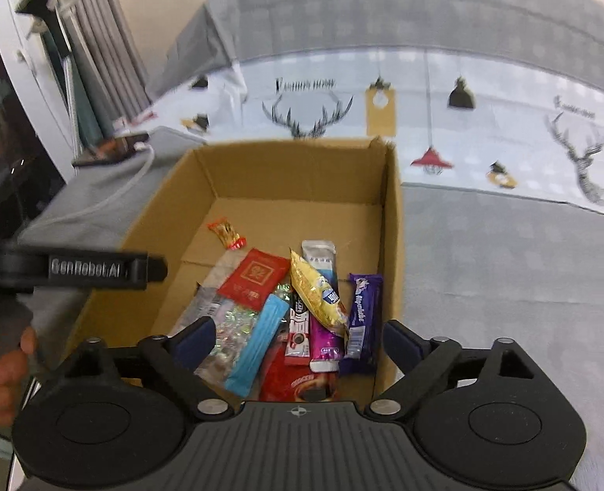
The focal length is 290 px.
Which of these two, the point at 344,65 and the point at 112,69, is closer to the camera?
the point at 344,65

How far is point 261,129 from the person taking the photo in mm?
589

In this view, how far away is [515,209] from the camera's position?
38.3cm

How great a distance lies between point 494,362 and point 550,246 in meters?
0.409

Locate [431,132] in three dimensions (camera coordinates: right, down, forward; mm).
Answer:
(250, -220, 501)

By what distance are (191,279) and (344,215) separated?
22.2 centimetres

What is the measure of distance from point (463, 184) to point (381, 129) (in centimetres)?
19.8

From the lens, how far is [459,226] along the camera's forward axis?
383 mm

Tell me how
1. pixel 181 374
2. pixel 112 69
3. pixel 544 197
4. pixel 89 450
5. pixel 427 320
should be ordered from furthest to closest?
pixel 112 69
pixel 544 197
pixel 427 320
pixel 181 374
pixel 89 450

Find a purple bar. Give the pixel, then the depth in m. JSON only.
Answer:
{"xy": [363, 316], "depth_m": 0.268}

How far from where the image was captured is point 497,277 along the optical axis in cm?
31.7

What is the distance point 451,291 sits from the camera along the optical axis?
0.319 meters

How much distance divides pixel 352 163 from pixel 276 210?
130mm

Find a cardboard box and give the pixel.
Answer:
[393,226]

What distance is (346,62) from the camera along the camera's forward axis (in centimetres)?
50.2

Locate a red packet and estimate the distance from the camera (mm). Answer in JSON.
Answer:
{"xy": [254, 277], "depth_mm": 316}

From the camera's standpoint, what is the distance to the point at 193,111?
0.464m

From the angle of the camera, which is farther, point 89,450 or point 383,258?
point 383,258

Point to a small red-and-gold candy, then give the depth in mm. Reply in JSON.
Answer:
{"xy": [226, 234], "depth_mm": 392}

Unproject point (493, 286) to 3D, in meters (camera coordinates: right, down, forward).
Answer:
(0.241, 0.050, 0.310)

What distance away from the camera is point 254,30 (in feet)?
1.660

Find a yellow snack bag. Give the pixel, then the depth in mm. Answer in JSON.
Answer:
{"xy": [316, 293], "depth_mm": 280}
